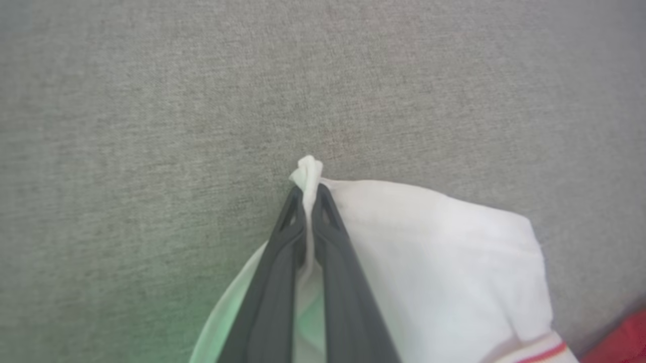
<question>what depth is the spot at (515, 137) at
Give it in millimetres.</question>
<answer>About 127 mm</answer>
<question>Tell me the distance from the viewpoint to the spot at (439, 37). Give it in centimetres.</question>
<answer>About 13.4 cm</answer>
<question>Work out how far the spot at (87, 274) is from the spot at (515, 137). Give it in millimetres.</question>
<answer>About 201 mm</answer>
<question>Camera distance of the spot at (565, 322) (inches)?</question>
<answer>About 4.5 in</answer>
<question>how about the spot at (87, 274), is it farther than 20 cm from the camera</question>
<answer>No</answer>
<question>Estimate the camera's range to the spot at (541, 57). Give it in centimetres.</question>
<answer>About 14.4 cm</answer>
